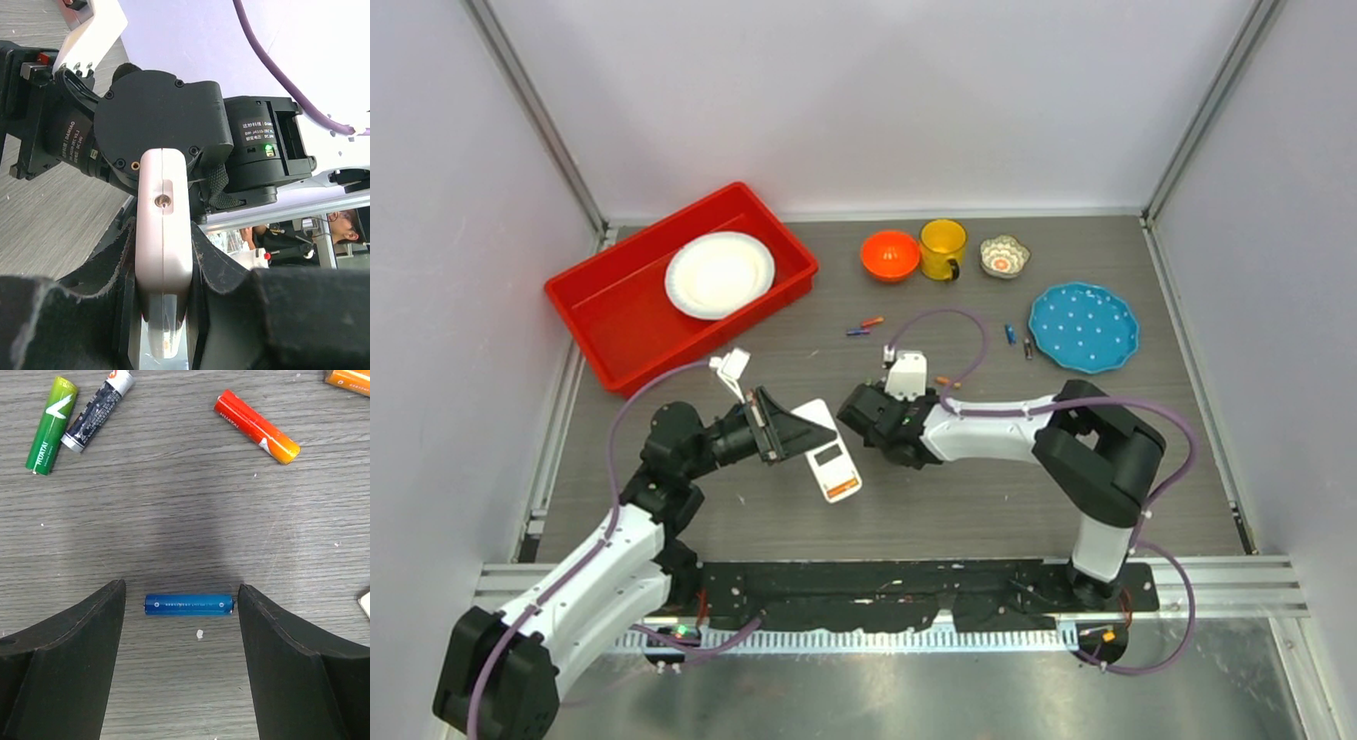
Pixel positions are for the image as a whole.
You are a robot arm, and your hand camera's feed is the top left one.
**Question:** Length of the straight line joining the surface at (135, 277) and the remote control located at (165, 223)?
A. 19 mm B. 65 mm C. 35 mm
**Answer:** A.

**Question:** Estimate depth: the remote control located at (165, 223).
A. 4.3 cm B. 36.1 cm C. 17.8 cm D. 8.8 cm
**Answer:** D.

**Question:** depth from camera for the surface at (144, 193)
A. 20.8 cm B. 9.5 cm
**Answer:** B.

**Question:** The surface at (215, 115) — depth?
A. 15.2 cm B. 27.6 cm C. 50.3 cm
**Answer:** A.

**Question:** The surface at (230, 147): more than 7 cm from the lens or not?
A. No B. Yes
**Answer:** B.

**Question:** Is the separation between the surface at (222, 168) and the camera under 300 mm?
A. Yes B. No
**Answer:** A.

